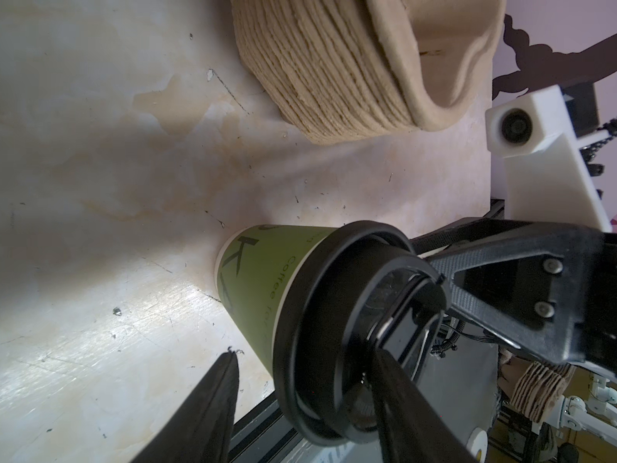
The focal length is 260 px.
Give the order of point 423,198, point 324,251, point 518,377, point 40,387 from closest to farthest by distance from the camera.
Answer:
point 324,251, point 40,387, point 423,198, point 518,377

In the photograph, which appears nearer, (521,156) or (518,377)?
(521,156)

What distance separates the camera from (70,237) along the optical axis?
12.8 centimetres

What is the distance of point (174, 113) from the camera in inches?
5.91

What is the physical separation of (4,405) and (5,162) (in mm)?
107

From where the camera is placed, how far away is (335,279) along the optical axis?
9.7cm

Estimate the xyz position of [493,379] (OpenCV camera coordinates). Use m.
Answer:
(0.459, 0.343, 0.669)

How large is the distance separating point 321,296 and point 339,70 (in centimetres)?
8.3

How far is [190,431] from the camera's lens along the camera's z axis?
61 mm

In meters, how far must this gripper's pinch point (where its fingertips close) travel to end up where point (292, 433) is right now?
0.198

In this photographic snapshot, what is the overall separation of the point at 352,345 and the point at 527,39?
2.150 feet

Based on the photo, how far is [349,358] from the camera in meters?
0.092

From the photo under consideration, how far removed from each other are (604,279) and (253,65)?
209mm

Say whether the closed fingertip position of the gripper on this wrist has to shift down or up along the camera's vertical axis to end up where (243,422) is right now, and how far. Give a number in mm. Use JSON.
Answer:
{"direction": "down", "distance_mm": 95}

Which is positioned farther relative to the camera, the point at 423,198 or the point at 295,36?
the point at 423,198

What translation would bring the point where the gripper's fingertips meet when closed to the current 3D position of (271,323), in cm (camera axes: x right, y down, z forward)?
(-1.1, -1.4, 0.6)

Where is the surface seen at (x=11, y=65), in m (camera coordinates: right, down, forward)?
(-0.131, -0.068, 0.107)

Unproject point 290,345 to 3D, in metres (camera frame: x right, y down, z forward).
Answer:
(-0.006, 0.037, 0.091)

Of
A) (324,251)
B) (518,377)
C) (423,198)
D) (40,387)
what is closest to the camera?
(324,251)

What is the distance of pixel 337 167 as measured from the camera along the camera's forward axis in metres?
0.243

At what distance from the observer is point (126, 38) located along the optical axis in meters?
0.131

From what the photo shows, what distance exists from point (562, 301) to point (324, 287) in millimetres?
129

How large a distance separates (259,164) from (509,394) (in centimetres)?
84.1

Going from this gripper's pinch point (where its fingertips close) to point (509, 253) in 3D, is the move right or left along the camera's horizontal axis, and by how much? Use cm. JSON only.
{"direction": "right", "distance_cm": 10.5}

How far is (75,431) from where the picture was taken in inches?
5.55

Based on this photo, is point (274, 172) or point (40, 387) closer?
point (40, 387)

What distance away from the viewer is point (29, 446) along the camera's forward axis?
5.12 inches
